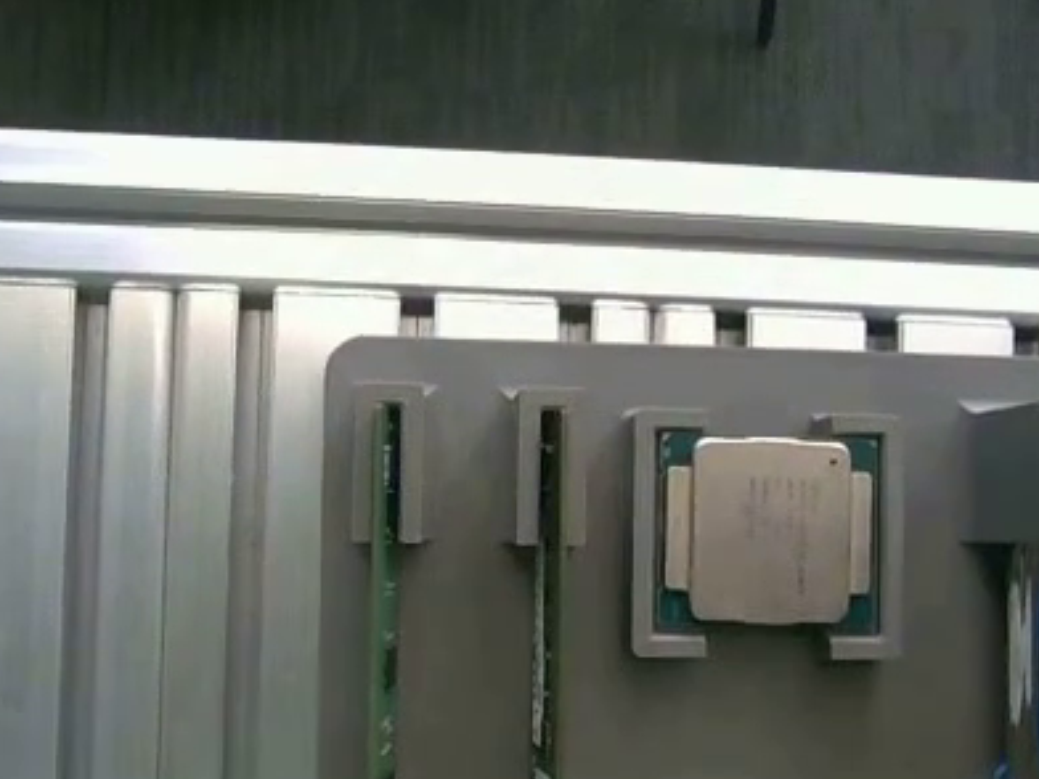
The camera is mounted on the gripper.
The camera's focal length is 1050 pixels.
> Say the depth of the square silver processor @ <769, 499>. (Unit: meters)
Approx. 0.243 m
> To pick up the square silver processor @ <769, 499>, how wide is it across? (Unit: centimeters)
Approx. 3.8 cm
